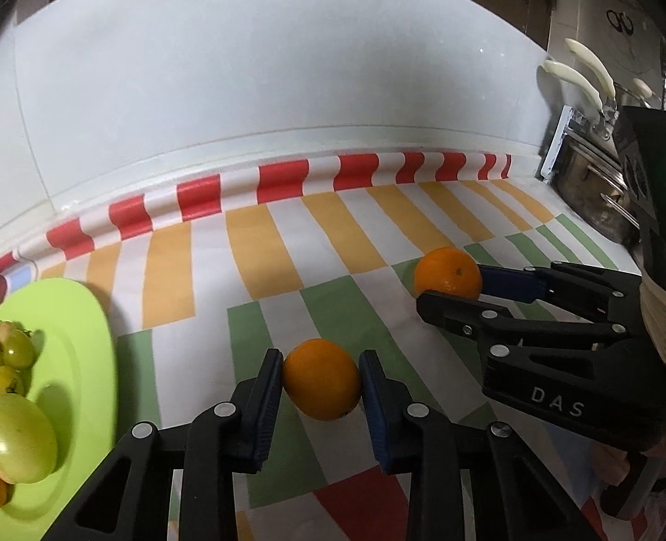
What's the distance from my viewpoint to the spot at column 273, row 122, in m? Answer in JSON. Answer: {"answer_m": 0.224}
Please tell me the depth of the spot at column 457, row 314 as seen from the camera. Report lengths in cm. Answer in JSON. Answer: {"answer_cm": 12.4}
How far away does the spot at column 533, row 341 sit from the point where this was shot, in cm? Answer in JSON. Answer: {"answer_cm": 8.7}
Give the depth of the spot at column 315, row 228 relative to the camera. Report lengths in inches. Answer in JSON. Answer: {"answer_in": 9.0}
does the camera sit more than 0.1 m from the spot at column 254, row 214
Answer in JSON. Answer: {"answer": true}
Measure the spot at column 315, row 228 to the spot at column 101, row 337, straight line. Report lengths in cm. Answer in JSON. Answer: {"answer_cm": 17.7}
